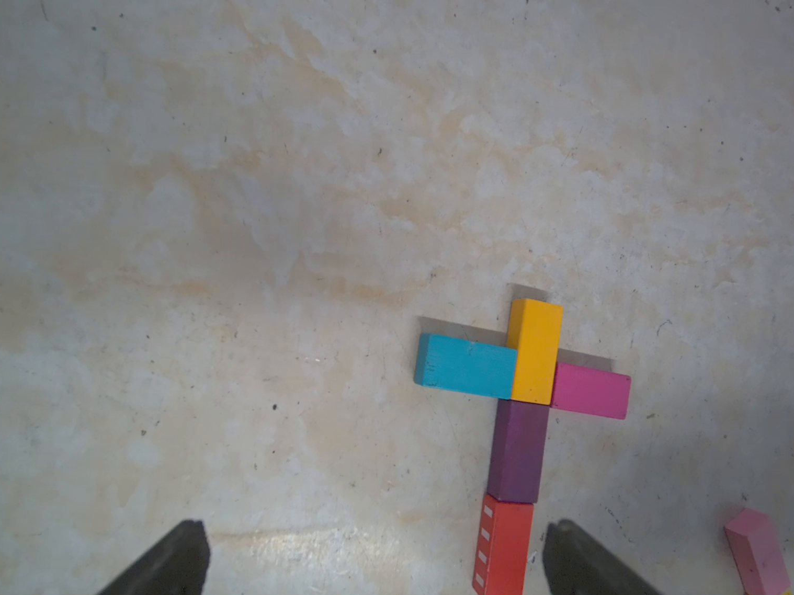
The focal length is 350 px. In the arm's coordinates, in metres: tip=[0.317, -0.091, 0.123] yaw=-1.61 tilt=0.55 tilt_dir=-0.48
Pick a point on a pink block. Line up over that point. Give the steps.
Pink block: at (758, 555)
Where the gripper would land: (314, 427)
Offset right in the image ≈ 0.333 m
Offset up in the image ≈ -0.104 m
Image right, in the arm's axes = (cos(yaw), sin(yaw)) = (cos(-1.61), sin(-1.61)) = (-0.039, -0.999)
Image up, in the arm's axes = (-sin(yaw), cos(yaw)) = (0.999, -0.039)
Move = offset right · image right + offset up · image up = 0.333 · (-0.039, -0.999) + (-0.104) · (0.999, -0.039) = (-0.117, -0.329) m
New position = tip + move = (0.317, -0.091) + (-0.117, -0.329) = (0.200, -0.420) m
Distance to move = √((-0.117)² + (-0.329)²) = 0.349 m
Lined up already (within 0.02 m)? 0.349 ≥ 0.02, so no
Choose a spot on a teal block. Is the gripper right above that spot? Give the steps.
Teal block: at (465, 365)
Where the gripper would land: (314, 427)
Offset right in the image ≈ 0.088 m
Offset up in the image ≈ 0.033 m
Image right, in the arm's axes = (cos(yaw), sin(yaw)) = (cos(-1.61), sin(-1.61)) = (-0.039, -0.999)
Image up, in the arm's axes = (-sin(yaw), cos(yaw)) = (0.999, -0.039)
Move = offset right · image right + offset up · image up = 0.088 · (-0.039, -0.999) + 0.033 · (0.999, -0.039) = (0.030, -0.089) m
New position = tip + move = (0.317, -0.091) + (0.030, -0.089) = (0.347, -0.180) m
Distance to move = √(0.030² + (-0.089)²) = 0.094 m
Lined up (within 0.02 m)? 0.094 ≥ 0.02, so no
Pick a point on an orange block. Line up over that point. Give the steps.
Orange block: at (535, 351)
Where the gripper would land: (314, 427)
Offset right in the image ≈ 0.135 m
Offset up in the image ≈ 0.041 m
Image right, in the arm's axes = (cos(yaw), sin(yaw)) = (cos(-1.61), sin(-1.61)) = (-0.039, -0.999)
Image up, in the arm's axes = (-sin(yaw), cos(yaw)) = (0.999, -0.039)
Move = offset right · image right + offset up · image up = 0.135 · (-0.039, -0.999) + 0.041 · (0.999, -0.039) = (0.036, -0.136) m
New position = tip + move = (0.317, -0.091) + (0.036, -0.136) = (0.353, -0.227) m
Distance to move = √(0.036² + (-0.136)²) = 0.141 m
Lined up already (within 0.02 m)? 0.141 ≥ 0.02, so no
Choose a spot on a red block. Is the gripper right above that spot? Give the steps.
Red block: at (503, 548)
Where the gripper would land: (314, 427)
Offset right in the image ≈ 0.114 m
Offset up in the image ≈ -0.072 m
Image right, in the arm's axes = (cos(yaw), sin(yaw)) = (cos(-1.61), sin(-1.61)) = (-0.039, -0.999)
Image up, in the arm's axes = (-sin(yaw), cos(yaw)) = (0.999, -0.039)
Move = offset right · image right + offset up · image up = 0.114 · (-0.039, -0.999) + (-0.072) · (0.999, -0.039) = (-0.076, -0.111) m
New position = tip + move = (0.317, -0.091) + (-0.076, -0.111) = (0.241, -0.202) m
Distance to move = √((-0.076)² + (-0.111)²) = 0.135 m
Lined up (within 0.02 m)? 0.135 ≥ 0.02, so no
